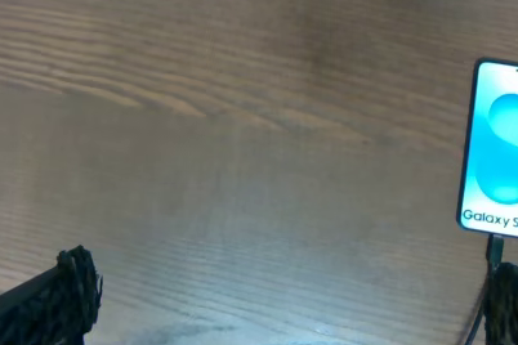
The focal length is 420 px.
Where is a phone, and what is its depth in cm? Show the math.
Position in the image: (510, 125)
Edge pixels: (498, 233), (517, 64)
Apparent size = √((517 - 498)² + (233 - 64)²) = 170 px
Actual size ≈ 15.6 cm
Depth = focal length · actual size / apparent size = 420 · 15.6 / 170 = 38.5 cm
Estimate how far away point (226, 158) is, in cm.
38.8
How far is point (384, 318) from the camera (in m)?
0.37
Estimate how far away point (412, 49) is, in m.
0.40
